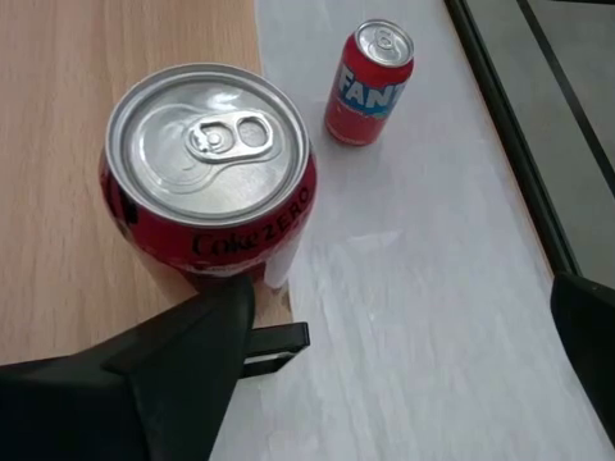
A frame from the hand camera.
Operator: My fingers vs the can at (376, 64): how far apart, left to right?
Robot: 4 mm left.
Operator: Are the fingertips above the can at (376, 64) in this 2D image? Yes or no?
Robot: No.
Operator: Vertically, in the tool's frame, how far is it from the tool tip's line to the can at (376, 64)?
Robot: 63 mm up.
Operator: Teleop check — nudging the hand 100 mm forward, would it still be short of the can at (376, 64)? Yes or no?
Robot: Yes.
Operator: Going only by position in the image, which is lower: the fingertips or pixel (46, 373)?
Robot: Pixel (46, 373).
